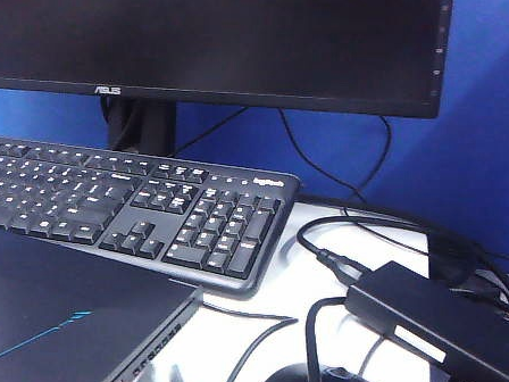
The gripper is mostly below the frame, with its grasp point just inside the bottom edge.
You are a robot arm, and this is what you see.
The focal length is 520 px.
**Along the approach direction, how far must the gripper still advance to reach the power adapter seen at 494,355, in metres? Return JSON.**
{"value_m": 0.153}

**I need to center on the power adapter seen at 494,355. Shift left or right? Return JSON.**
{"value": "right"}

